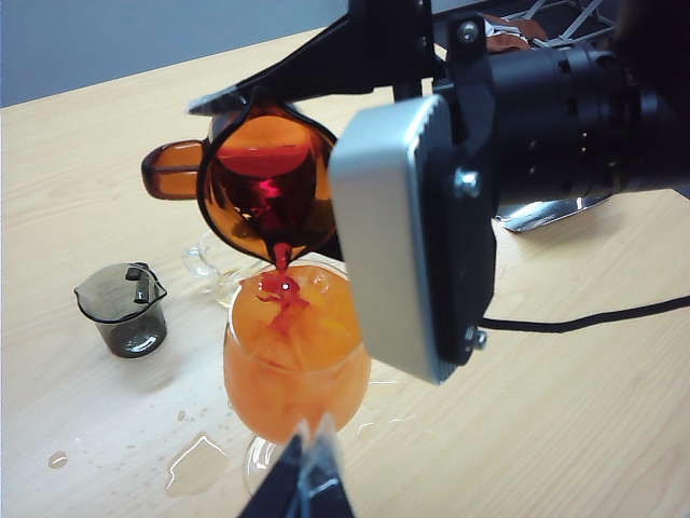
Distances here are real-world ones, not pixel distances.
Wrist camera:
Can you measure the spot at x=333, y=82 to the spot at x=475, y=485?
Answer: 33.0 cm.
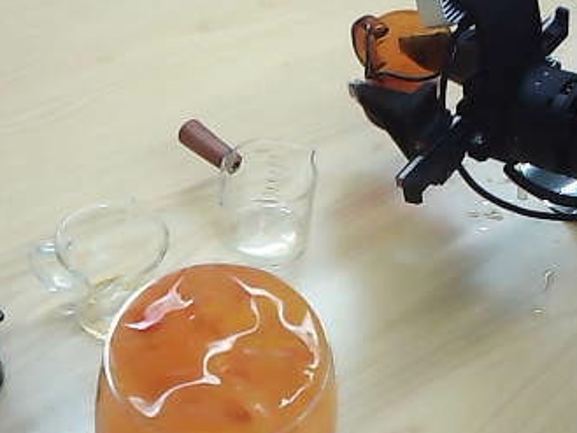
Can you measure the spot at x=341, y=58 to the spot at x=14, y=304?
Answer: 34.4 cm.
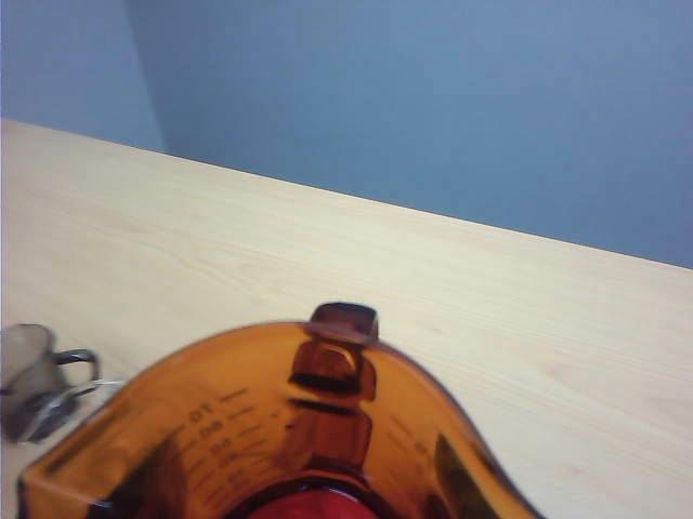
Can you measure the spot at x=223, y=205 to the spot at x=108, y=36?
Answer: 209.8 cm.
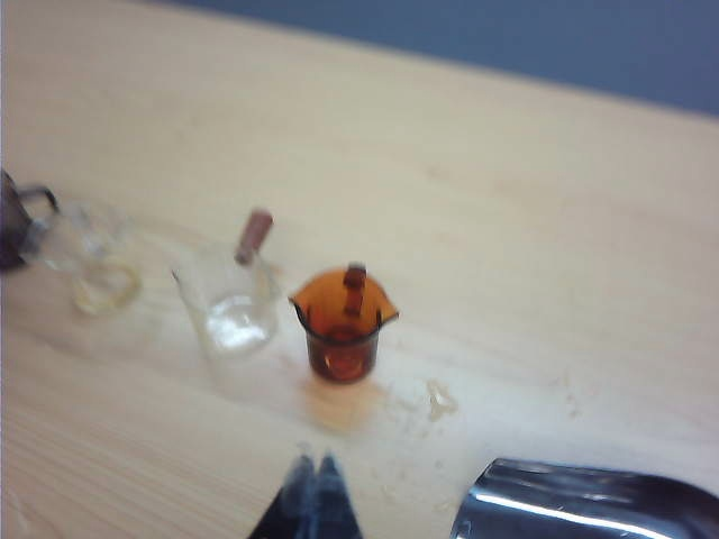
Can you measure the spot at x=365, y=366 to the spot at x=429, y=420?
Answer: 5.6 cm.
